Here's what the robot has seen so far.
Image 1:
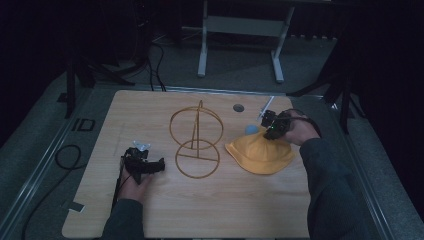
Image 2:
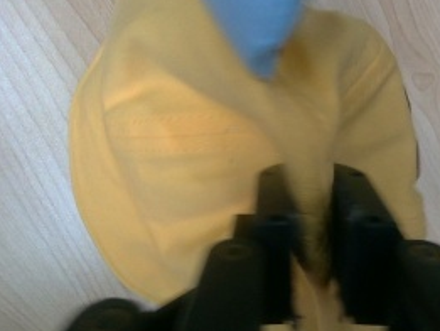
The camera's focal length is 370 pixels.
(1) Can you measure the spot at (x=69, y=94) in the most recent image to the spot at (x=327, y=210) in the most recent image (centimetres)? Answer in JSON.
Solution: {"result_cm": 16.0}
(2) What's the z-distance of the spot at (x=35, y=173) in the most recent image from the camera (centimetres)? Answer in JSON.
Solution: {"result_cm": 20.7}
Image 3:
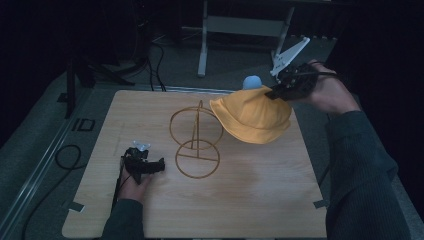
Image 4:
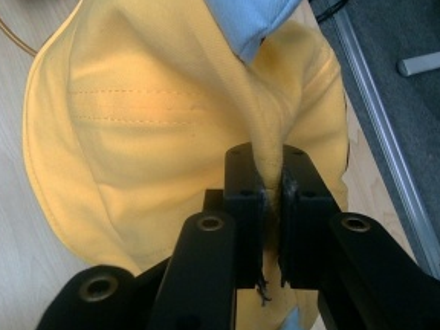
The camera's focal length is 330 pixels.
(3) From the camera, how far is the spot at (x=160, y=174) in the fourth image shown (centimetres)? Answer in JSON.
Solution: {"result_cm": 13.8}
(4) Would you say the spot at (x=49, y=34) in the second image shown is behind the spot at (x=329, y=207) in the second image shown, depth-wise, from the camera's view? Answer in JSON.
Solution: {"result": true}
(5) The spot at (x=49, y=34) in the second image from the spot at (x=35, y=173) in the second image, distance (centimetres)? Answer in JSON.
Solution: {"result_cm": 7.1}
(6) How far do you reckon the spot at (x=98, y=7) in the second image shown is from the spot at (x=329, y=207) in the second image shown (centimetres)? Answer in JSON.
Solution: {"result_cm": 16.7}
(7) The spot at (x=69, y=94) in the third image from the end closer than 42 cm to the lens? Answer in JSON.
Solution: {"result": true}
